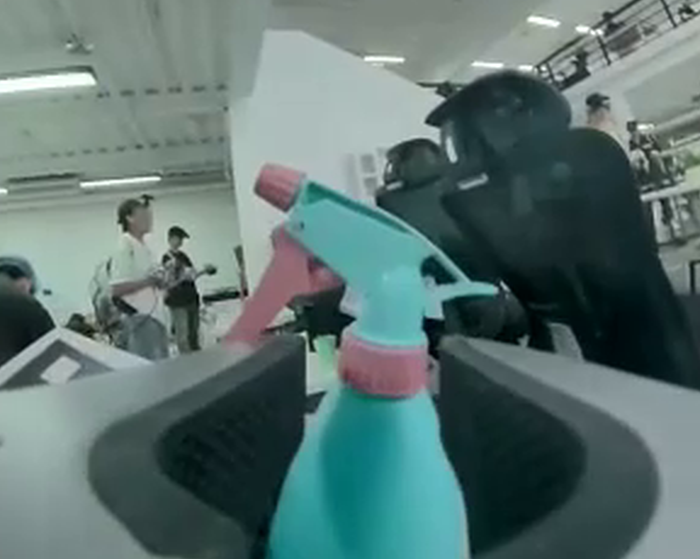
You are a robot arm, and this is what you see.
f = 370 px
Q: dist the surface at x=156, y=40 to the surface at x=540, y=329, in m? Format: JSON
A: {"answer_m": 3.04}
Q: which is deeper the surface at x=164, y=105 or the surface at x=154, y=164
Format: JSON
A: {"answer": "surface at x=154, y=164"}
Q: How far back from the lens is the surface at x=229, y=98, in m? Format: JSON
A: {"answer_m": 3.06}
